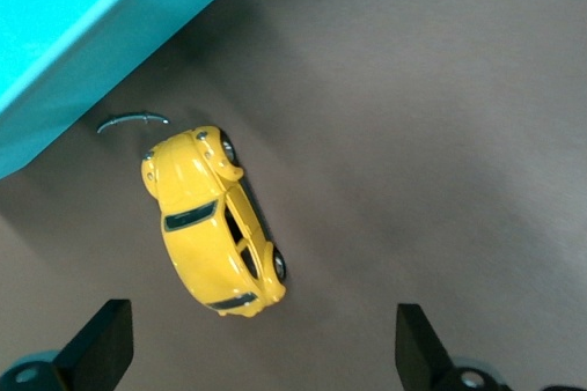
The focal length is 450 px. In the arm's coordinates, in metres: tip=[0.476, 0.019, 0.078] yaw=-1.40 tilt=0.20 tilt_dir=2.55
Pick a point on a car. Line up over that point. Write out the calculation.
Car: pixel (214, 223)
Spot straight below the gripper: (295, 236)
Gap right in the picture ≈ -0.034 m
Gap up in the picture ≈ 0.019 m
Picture right, in the arm's axes = (cos(yaw), sin(yaw)) = (cos(-1.40), sin(-1.40)) = (0.170, -0.985)
Picture up, in the arm's axes = (-sin(yaw), cos(yaw)) = (0.985, 0.170)
Move = gap right * picture right + gap up * picture up = -0.034 * (0.170, -0.985) + 0.019 * (0.985, 0.170) = (0.013, 0.037) m
Goal = tip + move = (0.476, 0.019) + (0.013, 0.037) = (0.489, 0.056) m
Length of the move = sqrt(0.013^2 + 0.037^2) = 0.039 m
Lined up to begin with (within 0.02 m)? 0.039 >= 0.02, so no
